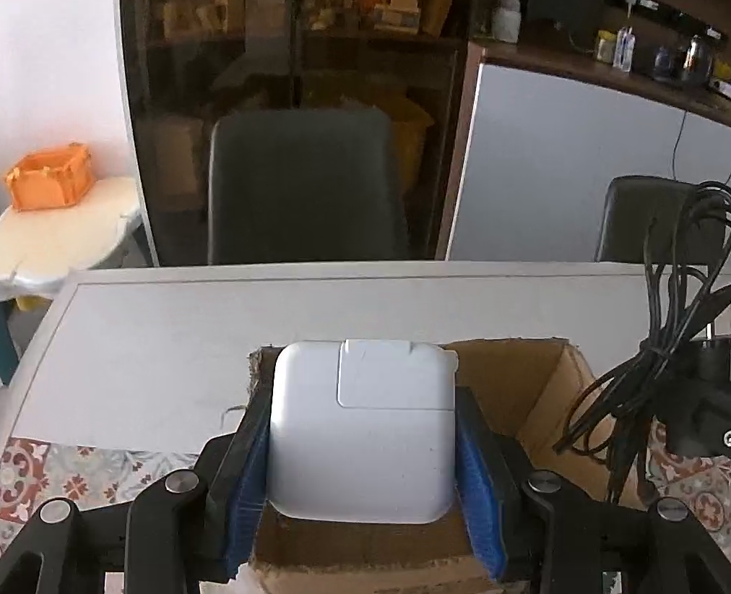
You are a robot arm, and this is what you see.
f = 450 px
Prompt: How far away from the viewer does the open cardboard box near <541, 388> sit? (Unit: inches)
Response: ~13.1 in

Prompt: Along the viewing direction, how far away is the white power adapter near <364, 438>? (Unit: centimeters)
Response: ~9.4 cm

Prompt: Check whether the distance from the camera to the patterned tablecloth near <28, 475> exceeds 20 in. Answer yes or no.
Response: no

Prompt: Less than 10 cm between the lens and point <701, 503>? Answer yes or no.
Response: no

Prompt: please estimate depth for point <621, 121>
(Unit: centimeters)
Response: ~95.6 cm

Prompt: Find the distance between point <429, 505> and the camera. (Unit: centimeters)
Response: ~9.0 cm

